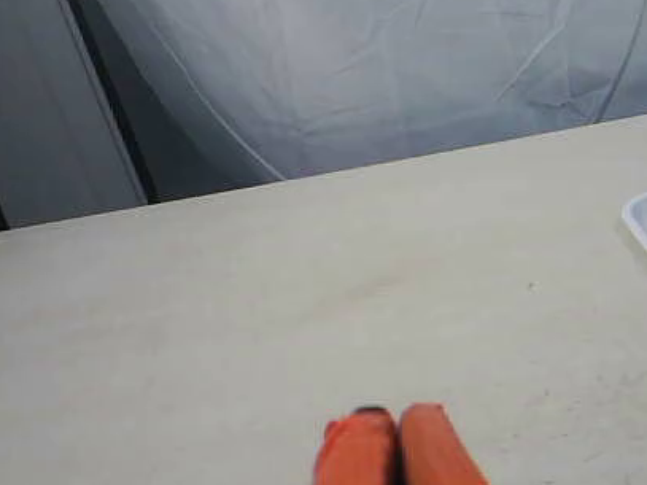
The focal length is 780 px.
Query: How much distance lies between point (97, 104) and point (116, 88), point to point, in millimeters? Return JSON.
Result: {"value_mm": 54}
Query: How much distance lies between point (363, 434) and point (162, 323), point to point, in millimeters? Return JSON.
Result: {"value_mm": 470}
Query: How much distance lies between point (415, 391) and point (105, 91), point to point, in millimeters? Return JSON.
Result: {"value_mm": 554}
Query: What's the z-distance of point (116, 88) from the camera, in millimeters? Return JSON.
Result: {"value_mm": 843}
